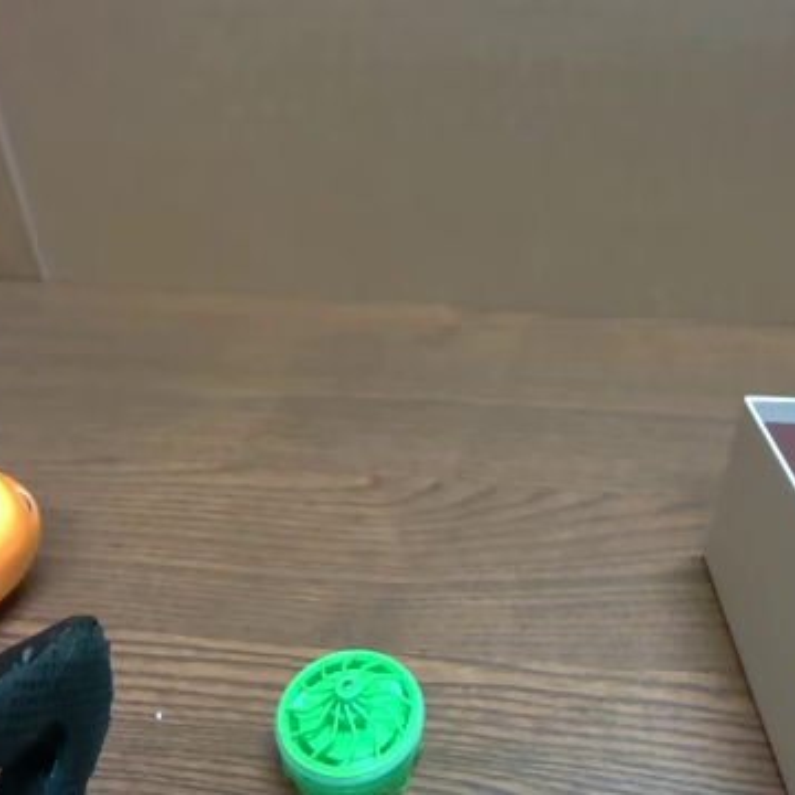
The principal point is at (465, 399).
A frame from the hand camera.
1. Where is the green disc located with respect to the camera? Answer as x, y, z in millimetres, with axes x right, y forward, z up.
(-39, 242, -108)
